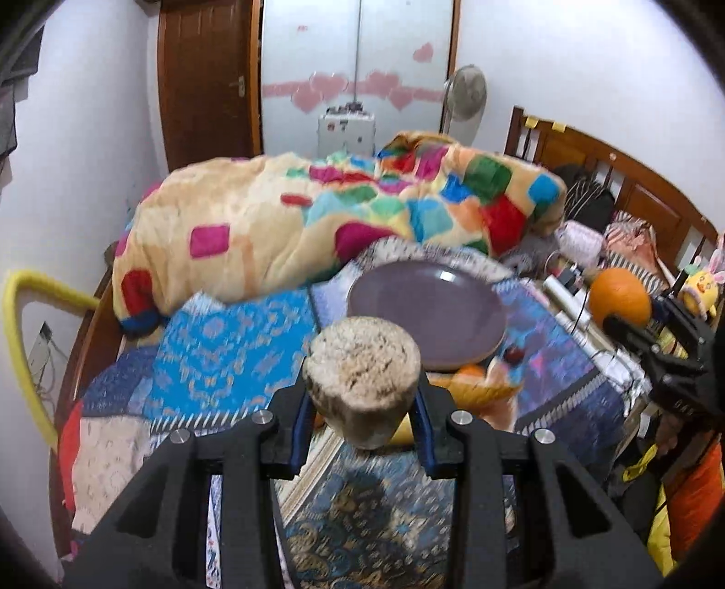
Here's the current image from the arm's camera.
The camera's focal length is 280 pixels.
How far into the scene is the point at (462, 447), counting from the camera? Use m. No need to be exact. The estimated depth of the point at (462, 447) from the camera is 0.07 metres.
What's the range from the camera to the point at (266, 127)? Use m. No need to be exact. The point at (266, 127) has a depth from the camera of 1.68 metres.
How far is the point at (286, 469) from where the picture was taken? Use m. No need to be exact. Measured from the camera, the point at (286, 469) is 0.06 metres away.
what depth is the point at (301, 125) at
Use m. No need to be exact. The estimated depth of the point at (301, 125) from the camera is 1.74 metres.
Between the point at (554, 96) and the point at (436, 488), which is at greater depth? Of the point at (554, 96) and the point at (436, 488), the camera is farther from the point at (554, 96).
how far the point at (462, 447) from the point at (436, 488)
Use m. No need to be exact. Measured point to point, the point at (462, 447) and the point at (436, 488) are 0.17 metres apart.
